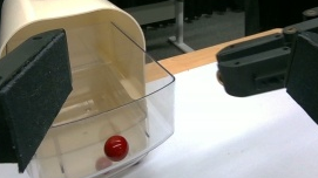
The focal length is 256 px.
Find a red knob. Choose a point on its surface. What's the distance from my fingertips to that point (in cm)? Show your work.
Where the fingertips would meet: pixel (182, 57), depth ≈ 11.2 cm
Red knob: pixel (115, 147), depth ≈ 17.3 cm
Forward = object depth - fingertip depth = 17.3 - 11.2 = 6.1 cm
Right of the fingertips ≈ -4.0 cm
Down from the fingertips ≈ 6.2 cm
Straight-line distance = √(forward² + right² + down²) = √(6.1² + (-4.0)² + 6.2²) = 9.6 cm
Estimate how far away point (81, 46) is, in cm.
35.9
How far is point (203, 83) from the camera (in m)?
0.487
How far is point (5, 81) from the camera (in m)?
0.065
